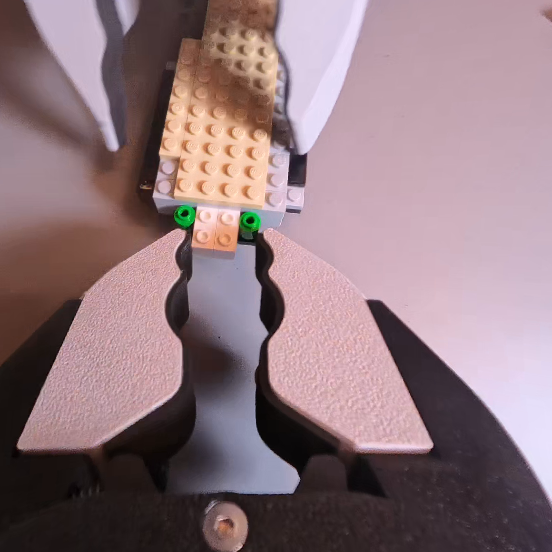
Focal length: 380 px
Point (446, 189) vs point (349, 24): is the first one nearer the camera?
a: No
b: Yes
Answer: a
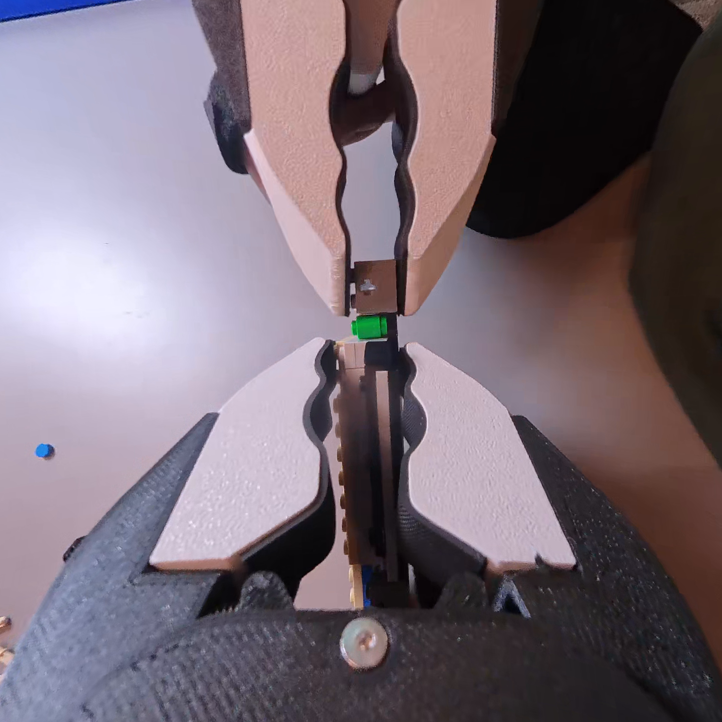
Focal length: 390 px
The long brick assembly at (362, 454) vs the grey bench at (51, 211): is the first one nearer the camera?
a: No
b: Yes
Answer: b
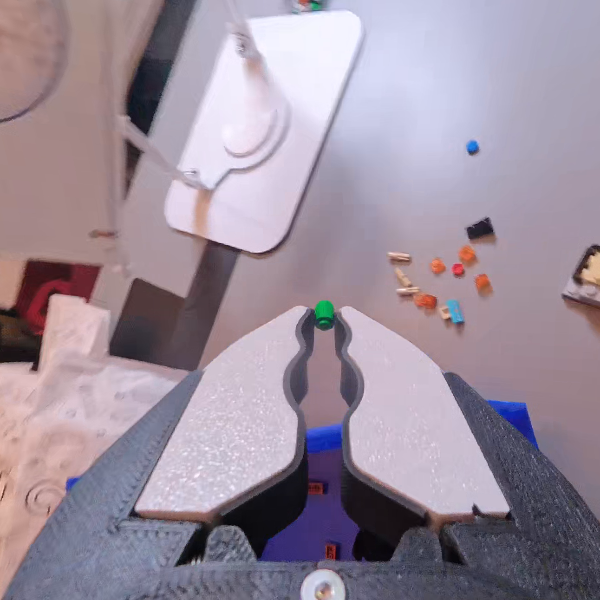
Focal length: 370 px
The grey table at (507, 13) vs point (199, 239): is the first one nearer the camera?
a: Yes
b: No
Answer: a
